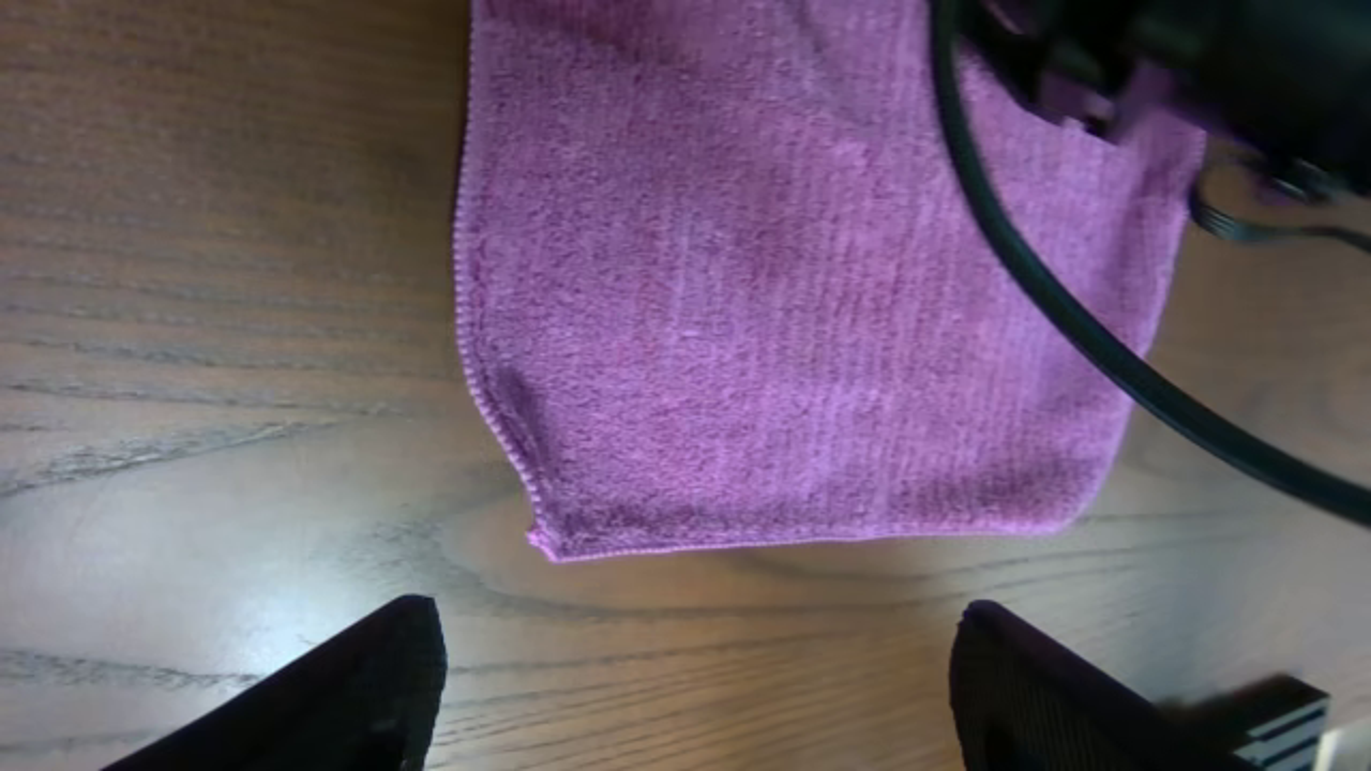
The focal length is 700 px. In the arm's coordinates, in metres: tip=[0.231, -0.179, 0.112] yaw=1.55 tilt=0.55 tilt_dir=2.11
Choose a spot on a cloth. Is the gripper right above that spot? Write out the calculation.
Cloth: pixel (774, 371)
Where the gripper would land: (503, 446)
Error right in the picture ~ 0.097 m
Error up in the picture ~ 0.013 m
Picture right, in the arm's axes = (cos(yaw), sin(yaw)) = (cos(1.55), sin(1.55)) = (0.021, 1.000)
Picture up, in the arm's axes = (-sin(yaw), cos(yaw)) = (-1.000, 0.021)
Move = error right * picture right + error up * picture up = 0.097 * (0.021, 1.000) + 0.013 * (-1.000, 0.021) = (-0.011, 0.097) m
Target = tip + move = (0.231, -0.179) + (-0.011, 0.097) = (0.220, -0.082) m
Distance to move = sqrt((-0.011)**2 + 0.097**2) = 0.098 m
Lined up (within 0.02 m)? 0.098 >= 0.02, so no
